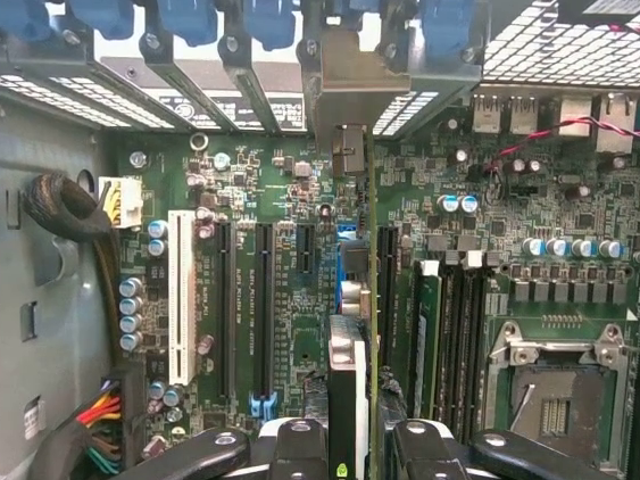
What depth does the camera see point 225,195 at? Round it. Answer in a sentence. Answer: I'd say 23 centimetres.
What depth does the camera see the motherboard at pixel 289,340 at? Round it. Answer in a sentence. Answer: I'd say 23 centimetres.
What depth does the camera see point 251,208 at? Round it. Answer in a sentence. Answer: I'd say 23 centimetres.
What depth does the camera see point 167,96 at? Round it. Answer in a sentence. Answer: I'd say 16 centimetres.
